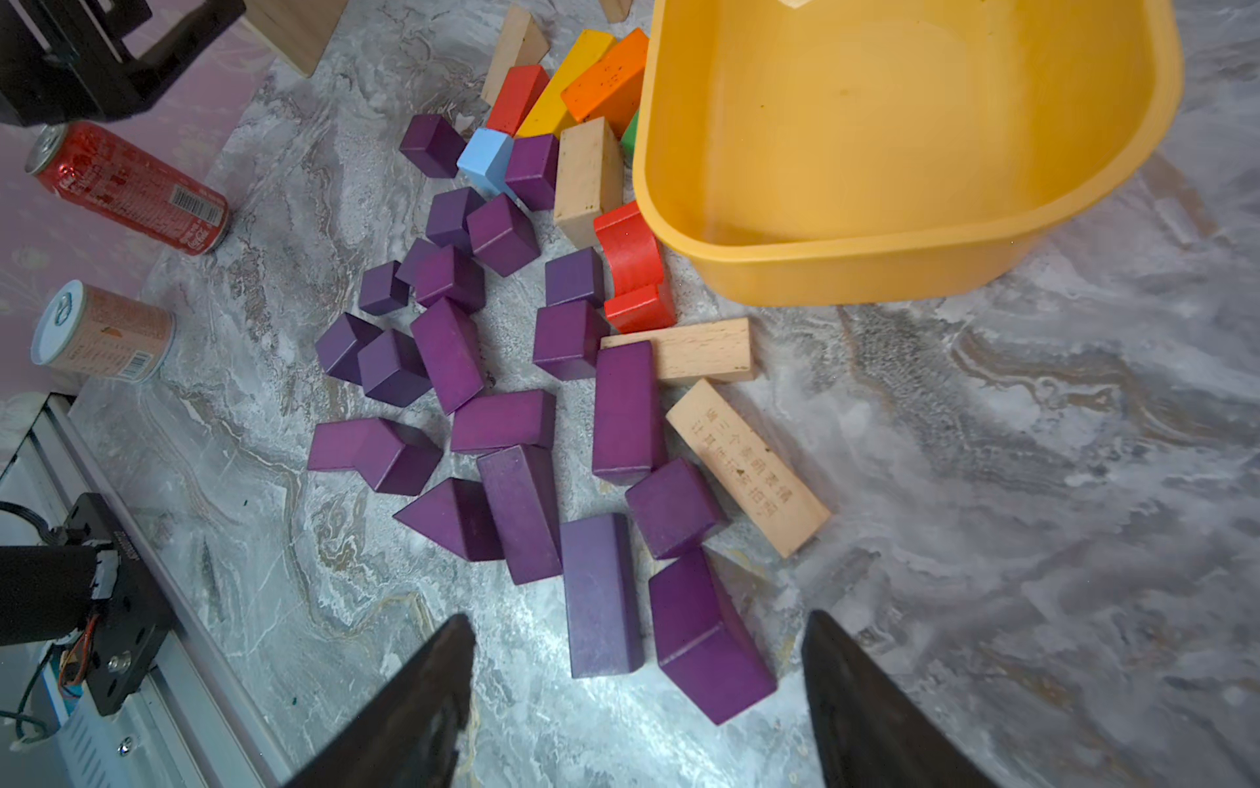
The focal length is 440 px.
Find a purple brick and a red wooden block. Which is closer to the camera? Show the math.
Purple brick: pixel (711, 660), depth ≈ 16.4 cm
Red wooden block: pixel (640, 310), depth ≈ 21.5 cm
Compare the depths: 16.4 < 21.5
Answer: purple brick
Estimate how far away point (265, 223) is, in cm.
42.8
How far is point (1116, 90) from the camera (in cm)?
13.5
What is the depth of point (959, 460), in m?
0.170
